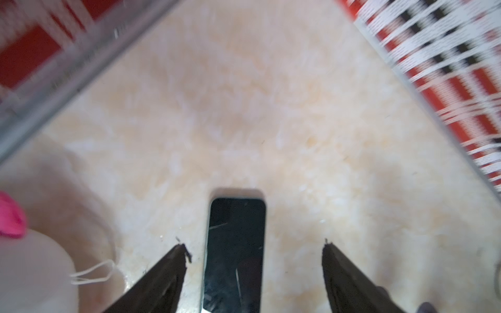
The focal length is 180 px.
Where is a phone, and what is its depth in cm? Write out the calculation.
Pixel: (237, 215)
Edge pixels: (205, 253), (263, 257)
Apparent span = √((263 - 205)² + (257 - 253)²) = 58 px
Actual span ≈ 7.0 cm
Distance from the camera = focal length · actual span / apparent span = 180 · 7.0 / 58 = 21.7 cm
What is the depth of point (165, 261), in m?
0.081
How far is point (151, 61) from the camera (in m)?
0.203
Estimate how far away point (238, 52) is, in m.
0.241
